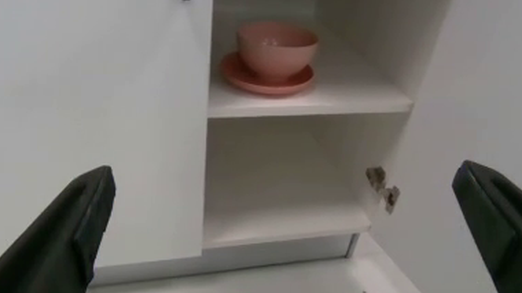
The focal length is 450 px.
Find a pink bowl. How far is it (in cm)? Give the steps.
Location: (286, 48)
Edges: (239, 51), (315, 51)
Size in pixels = 315 - 239 = 76 px
Actual size: about 12.2 cm
Depth = focal length * actual size / size in pixels = 450 * 12.2 / 76 = 72.2 cm
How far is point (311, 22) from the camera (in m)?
1.036
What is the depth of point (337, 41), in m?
0.932
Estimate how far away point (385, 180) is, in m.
0.869
